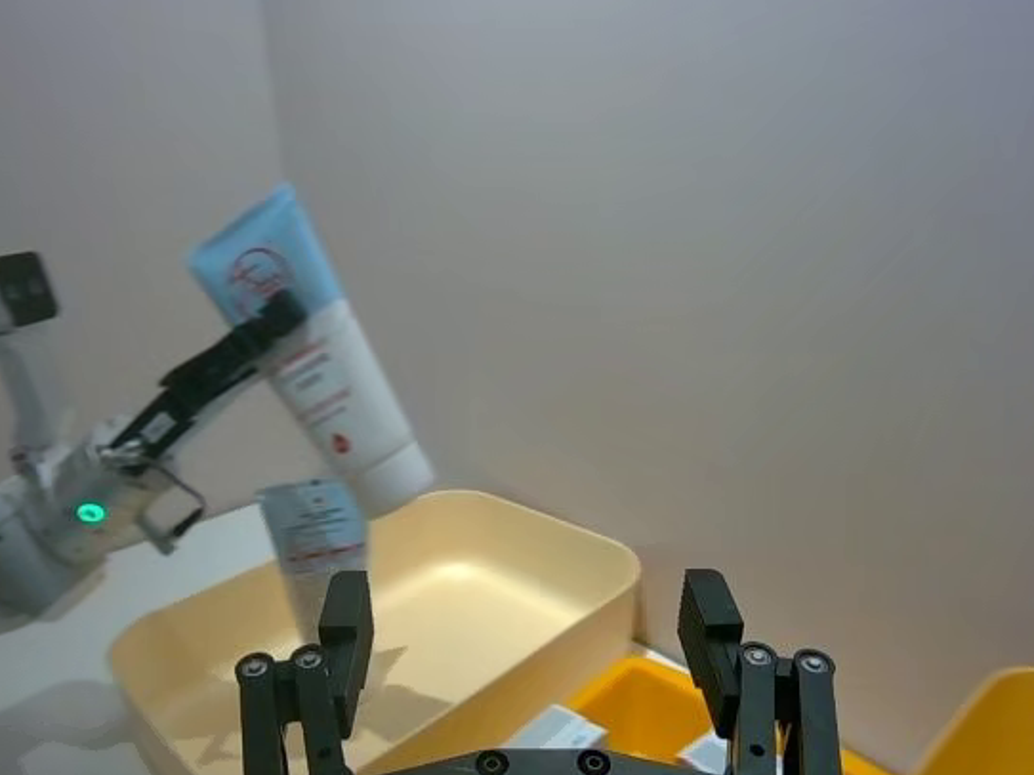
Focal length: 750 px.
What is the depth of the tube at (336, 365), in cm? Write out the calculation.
True size ≈ 17.3 cm
Edges: (234, 220), (424, 490)
Apparent size = √((424 - 234)² + (490 - 220)²) = 330 px
Depth = focal length × true size / apparent size = 750 × 17.3 / 330 = 39.3 cm
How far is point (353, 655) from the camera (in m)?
0.153
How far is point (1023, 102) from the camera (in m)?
0.321
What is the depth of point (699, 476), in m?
0.518
